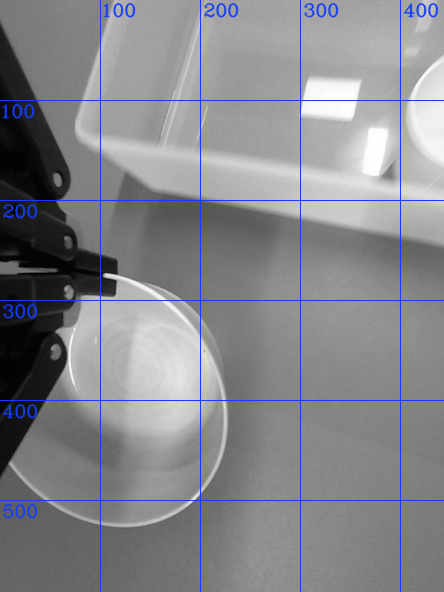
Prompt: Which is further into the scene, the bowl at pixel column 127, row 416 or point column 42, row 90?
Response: Point column 42, row 90.

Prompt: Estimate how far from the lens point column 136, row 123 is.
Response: Approximately 308 millimetres.

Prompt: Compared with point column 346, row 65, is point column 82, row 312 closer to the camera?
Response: Yes.

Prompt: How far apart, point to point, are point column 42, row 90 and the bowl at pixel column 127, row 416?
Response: Approximately 375 millimetres.

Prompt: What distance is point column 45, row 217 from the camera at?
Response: Approximately 101 millimetres.

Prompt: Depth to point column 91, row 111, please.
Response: Approximately 254 millimetres.

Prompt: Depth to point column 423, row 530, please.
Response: Approximately 264 millimetres.

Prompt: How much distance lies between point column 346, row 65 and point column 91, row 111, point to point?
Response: Approximately 225 millimetres.

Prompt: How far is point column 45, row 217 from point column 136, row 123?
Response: Approximately 244 millimetres.

